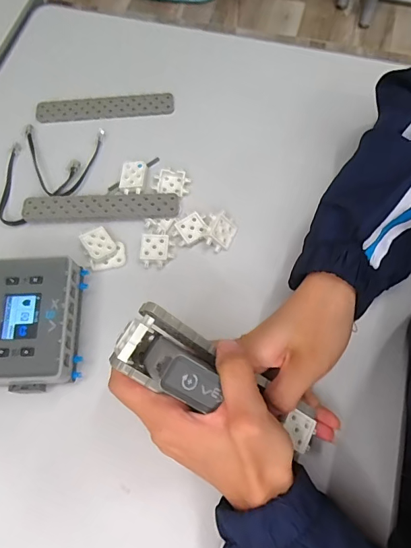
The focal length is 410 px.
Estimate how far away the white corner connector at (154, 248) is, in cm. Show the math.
Endpoints: (139, 255), (173, 255)
Real span ~ 3.2 cm
Span in pixels = 173 - 139 = 34 px
Depth = focal length * real span / span in pixels = 410 * 3.2 / 34 = 38.6 cm
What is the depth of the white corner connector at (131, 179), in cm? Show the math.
Endpoints: (135, 161), (135, 193)
Real span ~ 3.3 cm
Span in pixels = 193 - 161 = 32 px
Depth = focal length * real span / span in pixels = 410 * 3.3 / 32 = 42.3 cm
